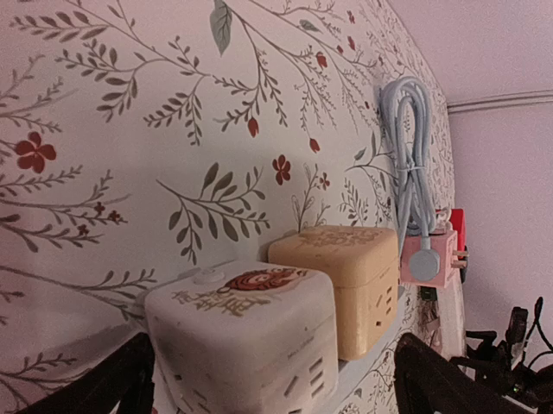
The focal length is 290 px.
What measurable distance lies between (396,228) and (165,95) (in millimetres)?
281

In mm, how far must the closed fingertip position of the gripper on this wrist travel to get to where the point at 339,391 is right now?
182

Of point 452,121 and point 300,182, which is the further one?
point 452,121

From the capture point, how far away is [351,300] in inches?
4.76

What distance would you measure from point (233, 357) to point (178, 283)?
0.158ft

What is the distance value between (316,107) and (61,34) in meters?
0.17

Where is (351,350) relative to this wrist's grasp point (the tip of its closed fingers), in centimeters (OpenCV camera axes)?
(3.6, 1.7, 3.0)

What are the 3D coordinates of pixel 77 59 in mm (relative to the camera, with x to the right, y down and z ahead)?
(-75, -55, 86)

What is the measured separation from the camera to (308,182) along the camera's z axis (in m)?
0.19

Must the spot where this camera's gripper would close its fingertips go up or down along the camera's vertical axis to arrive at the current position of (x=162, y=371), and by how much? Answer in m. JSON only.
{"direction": "down", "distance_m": 0.021}

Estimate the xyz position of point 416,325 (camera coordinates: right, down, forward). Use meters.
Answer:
(0.228, 0.196, 0.404)

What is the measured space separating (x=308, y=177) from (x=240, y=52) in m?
0.09

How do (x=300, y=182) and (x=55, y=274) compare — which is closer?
(x=55, y=274)

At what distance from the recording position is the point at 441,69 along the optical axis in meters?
0.57

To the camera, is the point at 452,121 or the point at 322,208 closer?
the point at 322,208

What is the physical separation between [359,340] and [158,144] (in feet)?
0.41

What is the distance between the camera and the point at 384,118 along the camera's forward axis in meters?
0.30

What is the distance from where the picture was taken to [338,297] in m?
0.12

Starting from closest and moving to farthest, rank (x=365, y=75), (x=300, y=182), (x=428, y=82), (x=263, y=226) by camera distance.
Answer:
(x=263, y=226), (x=300, y=182), (x=365, y=75), (x=428, y=82)

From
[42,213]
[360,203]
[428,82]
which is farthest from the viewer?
[428,82]

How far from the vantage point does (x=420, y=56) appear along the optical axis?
50.5 cm

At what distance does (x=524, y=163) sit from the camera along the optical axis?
605mm

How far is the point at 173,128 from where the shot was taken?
0.12 meters

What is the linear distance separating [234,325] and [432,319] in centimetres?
50.8

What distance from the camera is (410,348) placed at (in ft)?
0.28

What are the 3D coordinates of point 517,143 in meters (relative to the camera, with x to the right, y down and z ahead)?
(0.684, -0.167, 0.621)

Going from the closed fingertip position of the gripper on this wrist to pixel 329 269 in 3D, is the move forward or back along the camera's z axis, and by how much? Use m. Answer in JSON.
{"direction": "forward", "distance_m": 0.033}
